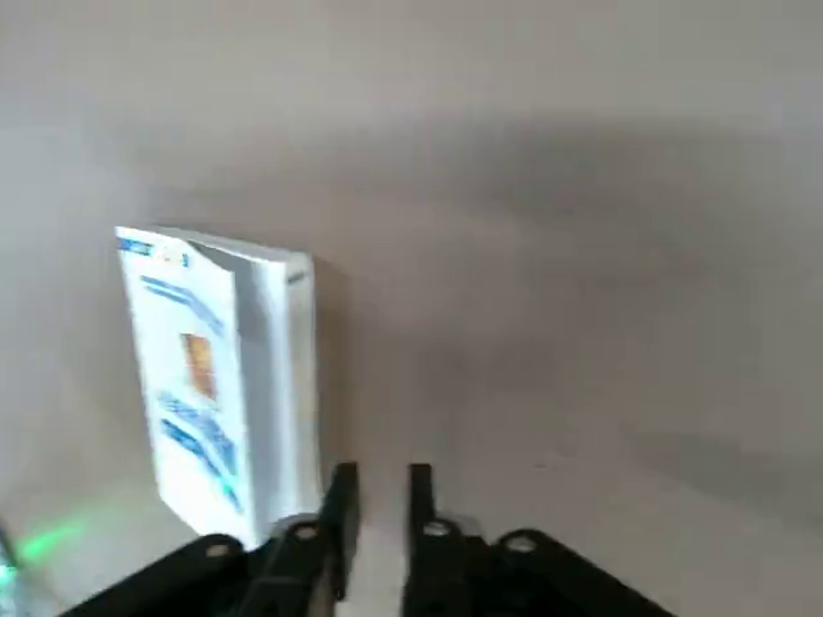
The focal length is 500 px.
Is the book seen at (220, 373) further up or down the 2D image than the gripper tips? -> up
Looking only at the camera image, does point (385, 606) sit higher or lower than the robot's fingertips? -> lower
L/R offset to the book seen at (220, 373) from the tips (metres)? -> 0.109 left
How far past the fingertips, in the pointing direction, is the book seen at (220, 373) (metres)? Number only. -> 0.145
